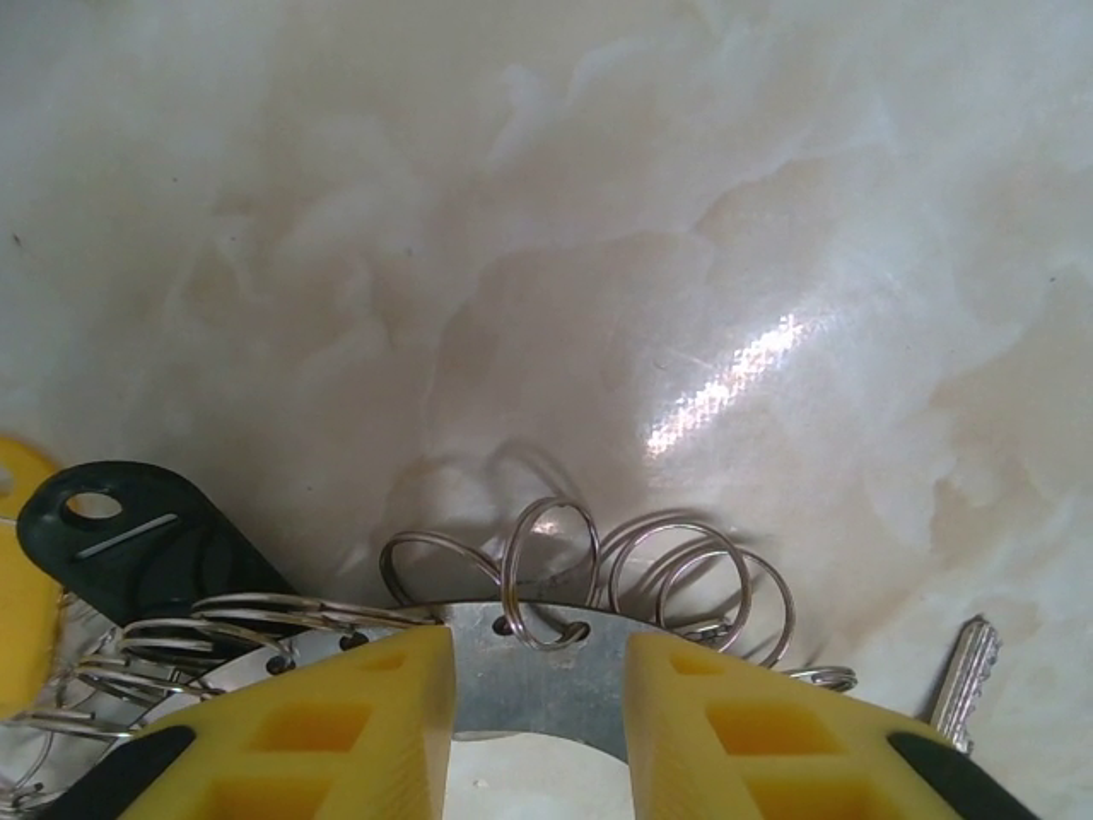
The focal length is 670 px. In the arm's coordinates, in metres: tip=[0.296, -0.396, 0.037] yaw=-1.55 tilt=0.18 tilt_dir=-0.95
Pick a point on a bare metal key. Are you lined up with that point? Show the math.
Bare metal key: pixel (977, 648)
Where the gripper would land: (531, 617)
Error right in the image ~ 0.090 m
Error up in the image ~ -0.023 m
Image right, in the arm's axes = (cos(yaw), sin(yaw)) = (cos(-1.55), sin(-1.55)) = (0.021, -1.000)
Image up, in the arm's axes = (-sin(yaw), cos(yaw)) = (1.000, 0.021)
Move = error right * image right + error up * image up = 0.090 * (0.021, -1.000) + (-0.023) * (1.000, 0.021) = (-0.021, -0.090) m
New position = tip + move = (0.296, -0.396) + (-0.021, -0.090) = (0.275, -0.486) m
Length of the move = sqrt((-0.021)**2 + (-0.090)**2) = 0.092 m
Lined up (within 0.02 m)? 0.092 >= 0.02, so no
